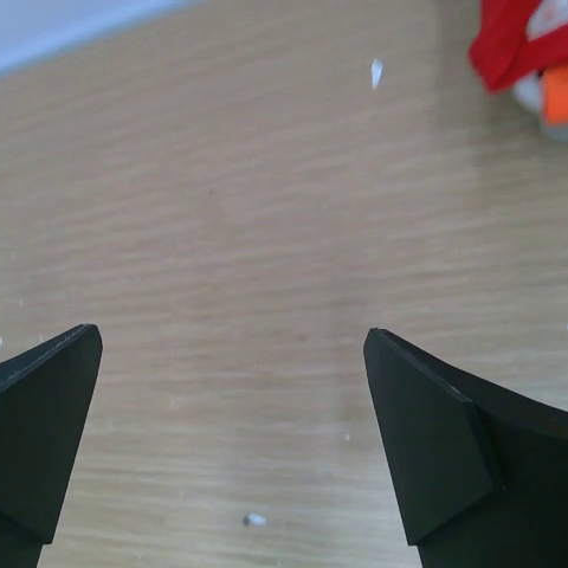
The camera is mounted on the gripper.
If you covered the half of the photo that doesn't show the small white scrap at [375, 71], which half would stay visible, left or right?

right

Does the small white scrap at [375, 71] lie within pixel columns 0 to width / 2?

no

